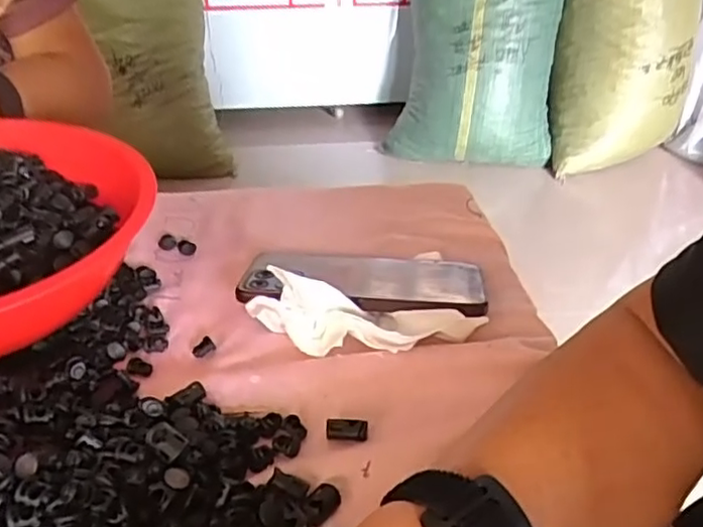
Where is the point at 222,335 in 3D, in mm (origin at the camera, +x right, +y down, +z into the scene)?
(-82, 46, 405)

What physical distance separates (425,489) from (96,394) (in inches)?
7.94

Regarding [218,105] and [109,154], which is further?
[218,105]

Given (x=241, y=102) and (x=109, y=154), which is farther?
(x=241, y=102)

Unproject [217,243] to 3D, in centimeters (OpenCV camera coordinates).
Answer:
(-10.3, -1.5, 49.6)

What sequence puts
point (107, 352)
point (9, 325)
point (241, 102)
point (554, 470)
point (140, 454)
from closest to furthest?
point (554, 470), point (140, 454), point (9, 325), point (107, 352), point (241, 102)

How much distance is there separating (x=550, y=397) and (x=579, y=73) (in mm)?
1564

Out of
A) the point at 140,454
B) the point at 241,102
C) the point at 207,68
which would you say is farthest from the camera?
the point at 241,102

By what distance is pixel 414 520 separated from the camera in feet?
0.751

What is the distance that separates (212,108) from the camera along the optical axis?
1733mm

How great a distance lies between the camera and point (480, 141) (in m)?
1.672

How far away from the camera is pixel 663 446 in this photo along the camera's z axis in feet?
0.900

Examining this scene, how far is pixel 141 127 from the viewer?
1578mm

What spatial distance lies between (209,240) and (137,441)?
0.225 m

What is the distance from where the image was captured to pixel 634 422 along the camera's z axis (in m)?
0.272

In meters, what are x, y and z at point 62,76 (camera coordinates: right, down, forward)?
(-0.305, -0.196, 0.696)

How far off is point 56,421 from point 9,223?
0.408ft

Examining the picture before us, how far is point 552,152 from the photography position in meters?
1.740

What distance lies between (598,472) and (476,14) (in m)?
1.620

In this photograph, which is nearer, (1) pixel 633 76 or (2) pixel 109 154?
(2) pixel 109 154

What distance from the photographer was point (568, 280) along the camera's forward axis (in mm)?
1732

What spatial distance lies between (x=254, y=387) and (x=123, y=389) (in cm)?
7.3

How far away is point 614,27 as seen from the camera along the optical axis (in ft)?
5.264
